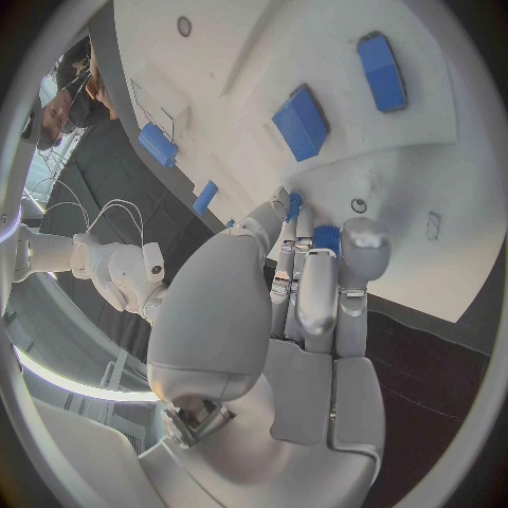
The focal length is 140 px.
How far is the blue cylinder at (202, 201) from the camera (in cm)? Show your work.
Real span ≈ 3.8 cm
Edges: (196, 212), (214, 184)
Span in the image = √((214 − 196)² + (212 − 184)²) = 33 px
Depth = focal length × real span ÷ span in the image = 140 × 3.8 ÷ 33 = 16.1 cm
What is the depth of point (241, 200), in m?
0.18
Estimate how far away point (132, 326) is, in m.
0.94
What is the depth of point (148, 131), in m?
0.15
